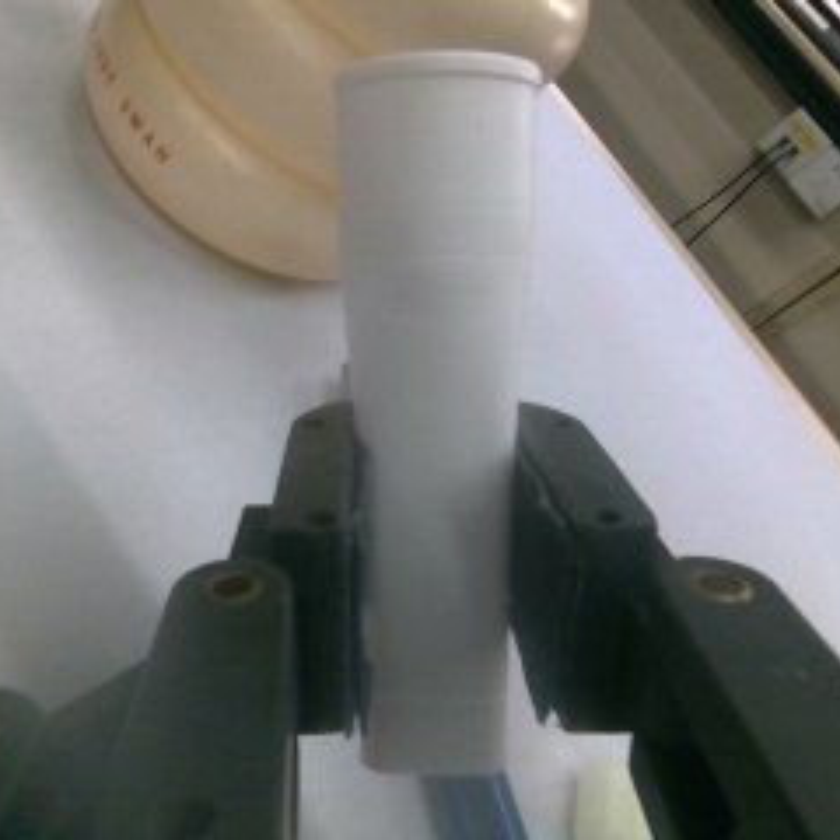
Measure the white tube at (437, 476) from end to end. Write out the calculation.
Actual size ≈ 8.6 cm
Edges: (437, 54), (437, 771)
Apparent size = 771 - 54 = 717 px
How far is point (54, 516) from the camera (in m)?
0.14
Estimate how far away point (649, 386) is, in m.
0.31
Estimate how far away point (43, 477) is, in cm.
13.7
